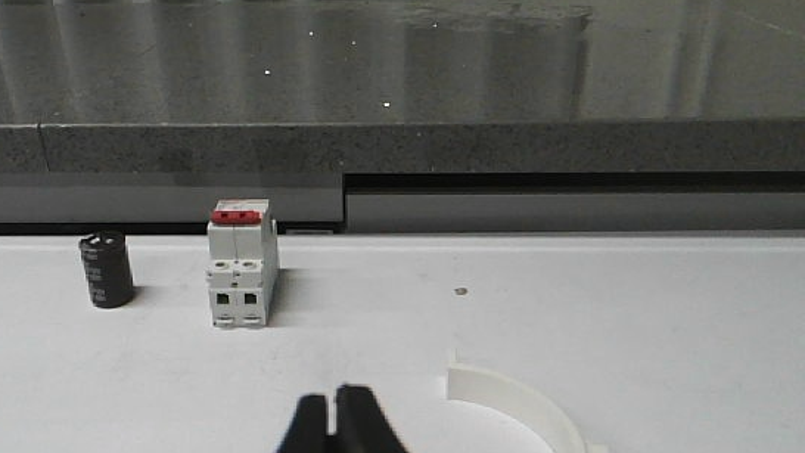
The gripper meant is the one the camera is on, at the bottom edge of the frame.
Approach-axis distance from fingertips to the small dark cylinder, please.
A) 5 cm B) 35 cm C) 9 cm D) 18 cm
Answer: B
Give the lateral move that would center the gripper on the small dark cylinder.
A) 15 cm left B) 15 cm right
Answer: A
